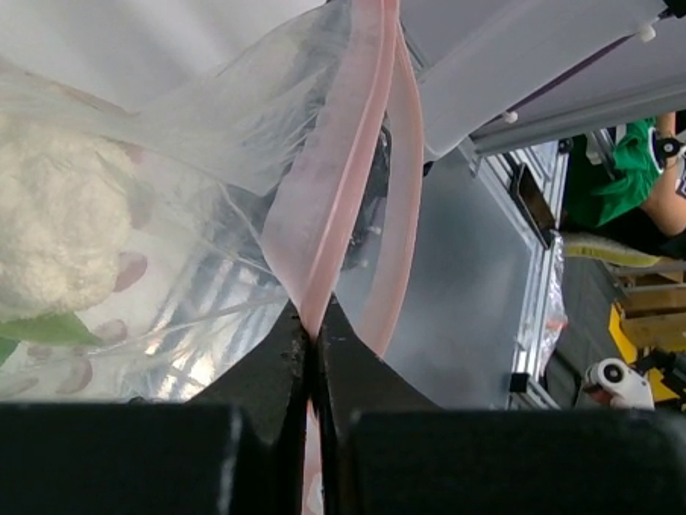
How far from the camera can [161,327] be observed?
43.2cm

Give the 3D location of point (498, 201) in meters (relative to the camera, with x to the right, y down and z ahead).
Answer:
(0.235, -0.086, 0.907)

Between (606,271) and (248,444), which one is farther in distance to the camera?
(606,271)

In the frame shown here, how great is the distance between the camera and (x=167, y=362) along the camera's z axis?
0.434 metres

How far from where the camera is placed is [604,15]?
33.6 cm

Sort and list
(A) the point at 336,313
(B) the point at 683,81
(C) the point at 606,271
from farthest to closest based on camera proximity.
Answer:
(C) the point at 606,271 > (B) the point at 683,81 > (A) the point at 336,313

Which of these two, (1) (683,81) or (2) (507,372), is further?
(2) (507,372)

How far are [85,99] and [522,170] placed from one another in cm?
74.6

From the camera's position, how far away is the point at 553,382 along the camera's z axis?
121.19 inches

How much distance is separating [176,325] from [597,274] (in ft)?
12.378

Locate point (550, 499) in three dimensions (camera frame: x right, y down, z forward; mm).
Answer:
(11, 13, 33)

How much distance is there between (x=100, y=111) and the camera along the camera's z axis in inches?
15.96

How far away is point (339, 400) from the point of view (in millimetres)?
83

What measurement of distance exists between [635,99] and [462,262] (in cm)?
29.1

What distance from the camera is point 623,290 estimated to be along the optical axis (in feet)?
13.552

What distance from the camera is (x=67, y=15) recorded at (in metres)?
0.407

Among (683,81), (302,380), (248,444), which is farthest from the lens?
(683,81)

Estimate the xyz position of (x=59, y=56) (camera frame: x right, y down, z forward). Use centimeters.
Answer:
(-19.9, -14.1, 40.0)

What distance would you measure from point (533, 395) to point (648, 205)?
0.849m

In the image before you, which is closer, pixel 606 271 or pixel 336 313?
pixel 336 313

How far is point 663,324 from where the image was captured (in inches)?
156.34

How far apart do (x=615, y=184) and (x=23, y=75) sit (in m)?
1.289

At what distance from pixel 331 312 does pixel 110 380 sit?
317mm
